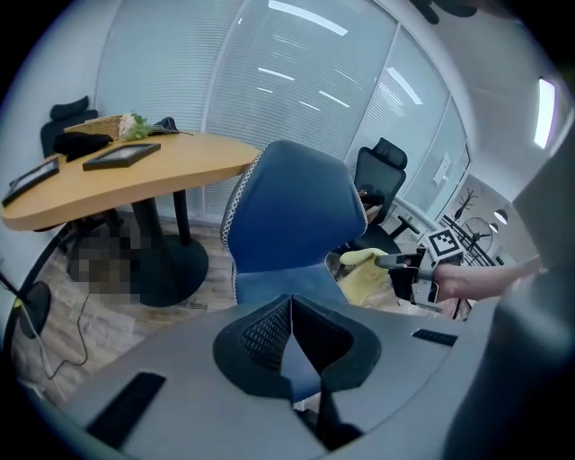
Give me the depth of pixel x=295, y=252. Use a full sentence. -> The estimated depth of pixel x=295, y=252 from the camera is 0.430 meters.
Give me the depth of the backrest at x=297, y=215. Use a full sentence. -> The estimated depth of the backrest at x=297, y=215 from the camera is 0.351 meters.
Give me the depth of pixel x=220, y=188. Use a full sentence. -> The estimated depth of pixel x=220, y=188 from the camera is 0.986 meters.
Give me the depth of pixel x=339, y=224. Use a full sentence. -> The estimated depth of pixel x=339, y=224 from the camera is 0.427 meters.
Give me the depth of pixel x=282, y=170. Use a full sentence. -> The estimated depth of pixel x=282, y=170 from the camera is 0.291 meters.
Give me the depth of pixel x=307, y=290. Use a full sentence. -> The estimated depth of pixel x=307, y=290 from the camera is 0.435 meters.
